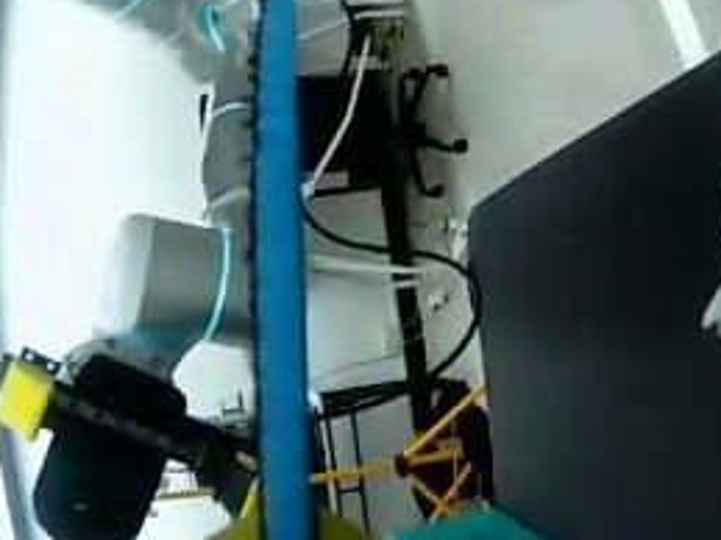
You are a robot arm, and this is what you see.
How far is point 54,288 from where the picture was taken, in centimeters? Approx. 298 centimeters.
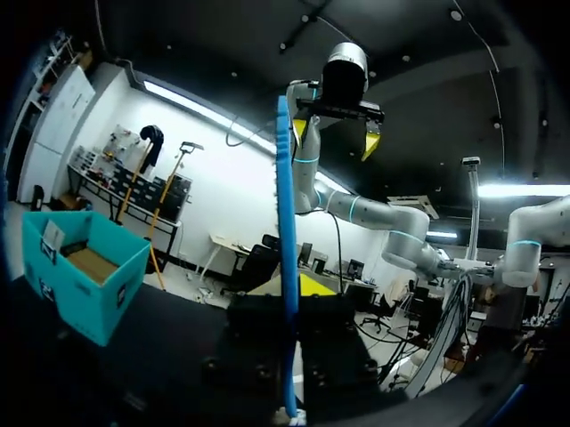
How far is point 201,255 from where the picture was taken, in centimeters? Approx. 284 centimeters.
